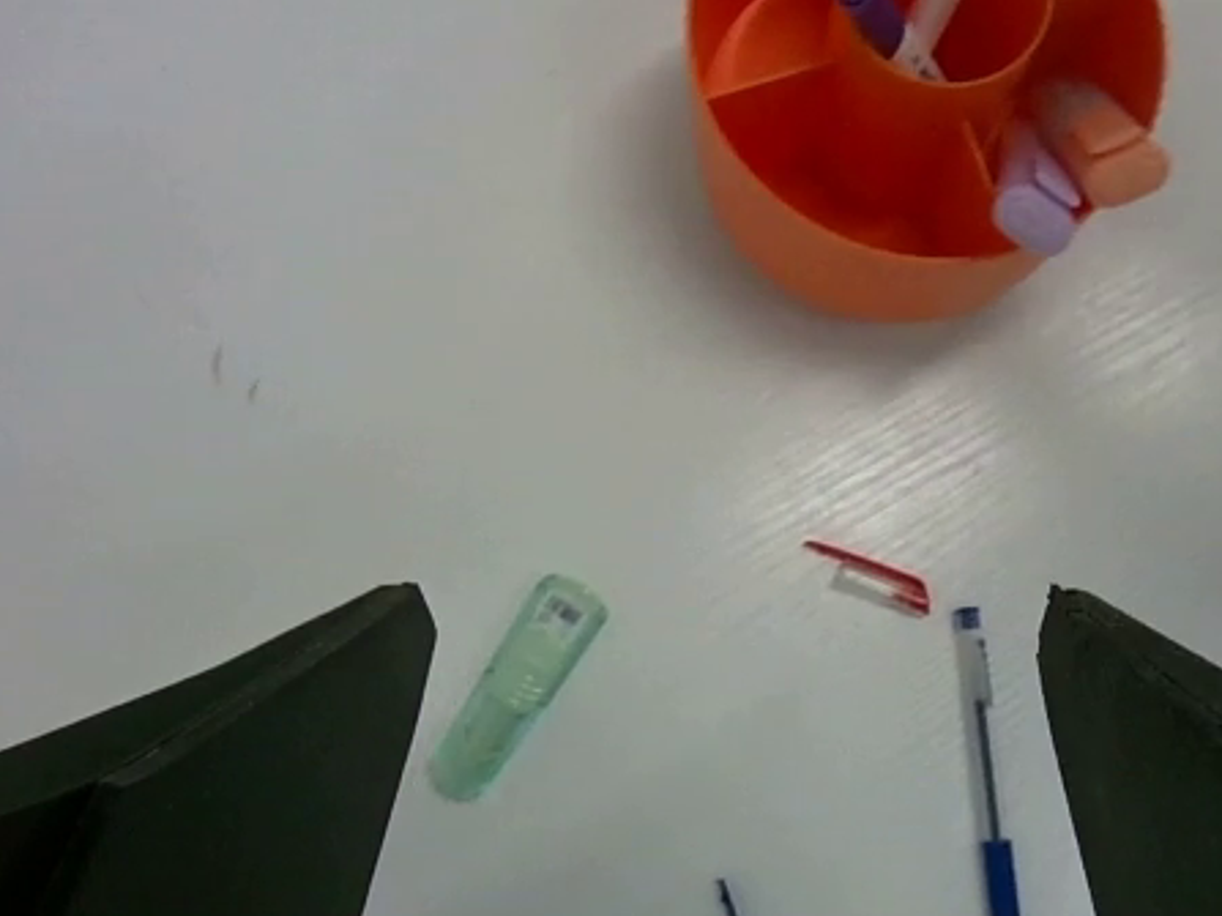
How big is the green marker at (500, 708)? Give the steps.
True size: about 8.6 cm
Opposite edges: (443, 794), (581, 587)
Apparent size = sqrt((581 - 443)^2 + (794 - 587)^2) = 249 px
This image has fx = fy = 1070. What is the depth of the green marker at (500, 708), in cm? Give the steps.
Depth = focal length * true size / apparent size = 1070 * 8.6 / 249 = 37.0 cm
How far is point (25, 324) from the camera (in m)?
0.393
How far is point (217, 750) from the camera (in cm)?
9.4
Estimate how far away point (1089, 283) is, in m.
0.418
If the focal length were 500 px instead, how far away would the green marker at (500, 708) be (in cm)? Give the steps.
Depth = focal length * true size / apparent size = 500 * 8.6 / 249 = 17.3 cm
